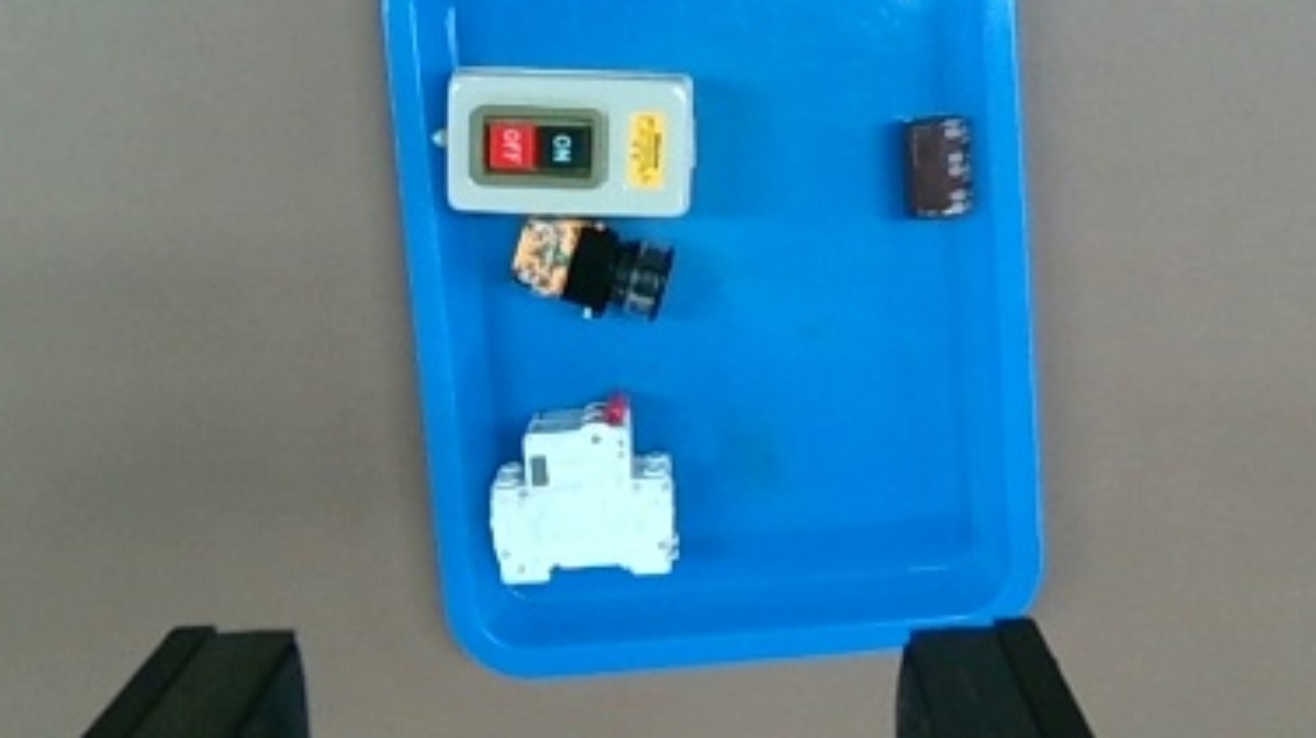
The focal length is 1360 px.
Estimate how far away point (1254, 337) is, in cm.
61.3
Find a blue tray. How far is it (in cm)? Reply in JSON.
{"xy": [831, 372], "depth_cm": 61.2}
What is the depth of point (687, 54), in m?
0.595
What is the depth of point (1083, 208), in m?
0.606
